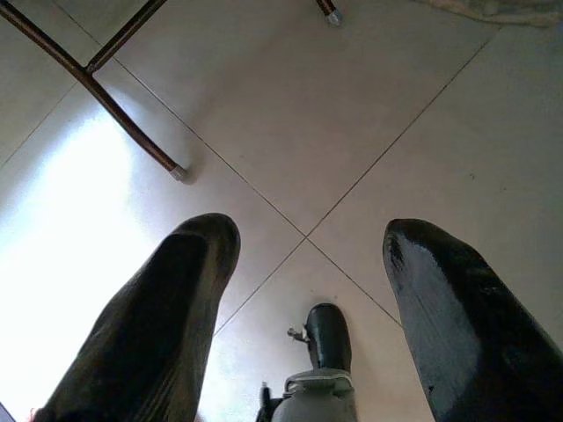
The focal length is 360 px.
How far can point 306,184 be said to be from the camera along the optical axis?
0.657 m

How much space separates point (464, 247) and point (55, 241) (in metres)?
0.826

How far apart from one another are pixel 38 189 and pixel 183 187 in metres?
0.329

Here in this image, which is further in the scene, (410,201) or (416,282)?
(410,201)

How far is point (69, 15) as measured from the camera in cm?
80.0

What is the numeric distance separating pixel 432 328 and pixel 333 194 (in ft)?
1.901

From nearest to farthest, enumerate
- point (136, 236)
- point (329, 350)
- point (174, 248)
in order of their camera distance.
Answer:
1. point (174, 248)
2. point (329, 350)
3. point (136, 236)

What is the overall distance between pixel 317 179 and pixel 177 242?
0.590 metres

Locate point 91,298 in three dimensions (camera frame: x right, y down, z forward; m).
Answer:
(-0.380, 0.178, 0.696)

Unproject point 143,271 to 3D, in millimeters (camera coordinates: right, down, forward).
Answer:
(-27, 12, 68)

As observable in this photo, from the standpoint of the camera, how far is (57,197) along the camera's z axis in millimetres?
735

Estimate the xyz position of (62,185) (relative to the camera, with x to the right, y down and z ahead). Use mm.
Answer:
(-461, -46, 736)

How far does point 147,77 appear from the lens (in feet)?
2.416

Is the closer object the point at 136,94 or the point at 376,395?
the point at 376,395

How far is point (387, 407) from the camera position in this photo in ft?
1.935

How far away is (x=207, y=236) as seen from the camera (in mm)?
80

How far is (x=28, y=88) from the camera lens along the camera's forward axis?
2.557 ft

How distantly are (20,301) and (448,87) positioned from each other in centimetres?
94.4

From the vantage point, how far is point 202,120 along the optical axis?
70.4 cm

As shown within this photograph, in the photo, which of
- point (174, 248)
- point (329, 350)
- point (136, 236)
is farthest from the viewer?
point (136, 236)

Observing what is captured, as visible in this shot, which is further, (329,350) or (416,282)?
(329,350)

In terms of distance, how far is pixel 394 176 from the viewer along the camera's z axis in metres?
0.641

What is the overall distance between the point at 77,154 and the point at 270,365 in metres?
0.576
